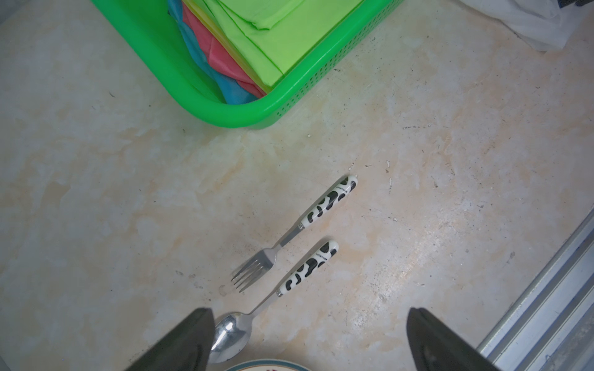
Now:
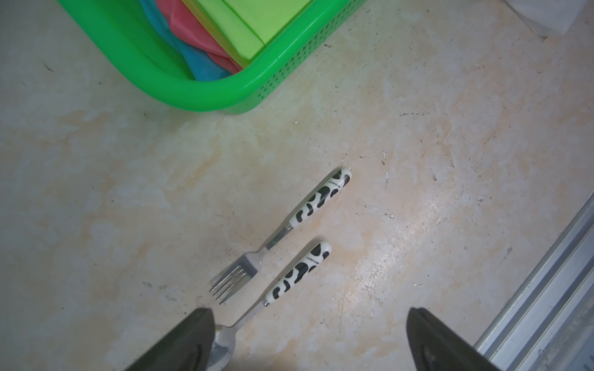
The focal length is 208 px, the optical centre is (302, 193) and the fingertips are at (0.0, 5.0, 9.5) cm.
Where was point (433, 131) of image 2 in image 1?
[434, 142]
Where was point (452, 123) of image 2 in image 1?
[452, 135]
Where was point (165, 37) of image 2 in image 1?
[202, 68]
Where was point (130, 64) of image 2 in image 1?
[181, 92]
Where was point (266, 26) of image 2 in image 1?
[285, 59]
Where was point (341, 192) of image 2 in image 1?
[347, 196]
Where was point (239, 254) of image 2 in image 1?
[257, 250]
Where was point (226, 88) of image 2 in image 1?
[251, 110]
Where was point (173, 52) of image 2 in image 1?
[209, 80]
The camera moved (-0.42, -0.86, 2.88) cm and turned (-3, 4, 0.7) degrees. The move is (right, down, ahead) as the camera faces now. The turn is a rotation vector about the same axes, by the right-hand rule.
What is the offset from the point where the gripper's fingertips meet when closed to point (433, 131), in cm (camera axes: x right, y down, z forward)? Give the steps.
Match in image 1: (434, 142)
Lens distortion: small
Without the rotation = (434, 142) rotated by (3, -4, -0.7) degrees = (415, 131)
Shift in x = 415 - 433 = -18 px
Pixels from centre = 415 - 302 = 113 px
Depth = (focal length * move right - pixels from centre * move ahead) / shift = (208 * (-0.42) - 113 * 2.88) / (-18) = (-87.36 - 325.44) / (-18) = -412.8 / (-18) = 22.9 cm
Right of the camera ~ 14.5 cm
Down from the camera ~ -6.5 cm
From the fingertips = (right, down, depth) - fingertips = (14.5, -6.5, 22.9) - (0.0, 5.0, 9.5) = (14.5, -11.5, 13.4) cm
Between the fingers? no
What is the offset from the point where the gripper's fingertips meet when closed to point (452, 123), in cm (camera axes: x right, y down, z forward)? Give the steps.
Match in image 1: (452, 135)
Lens distortion: small
Without the rotation = (452, 135) rotated by (3, -4, -0.7) degrees = (432, 124)
Shift in x = 432 - 452 = -20 px
Pixels from centre = 432 - 302 = 130 px
Depth = (focal length * move right - pixels from centre * move ahead) / shift = (208 * (-0.42) - 130 * 2.88) / (-20) = (-87.36 - 374.4) / (-20) = -461.76 / (-20) = 23.1 cm
Right of the camera ~ 16.7 cm
Down from the camera ~ -7.4 cm
From the fingertips = (right, down, depth) - fingertips = (16.7, -7.4, 23.1) - (0.0, 5.0, 9.5) = (16.7, -12.4, 13.6) cm
Between the fingers? no
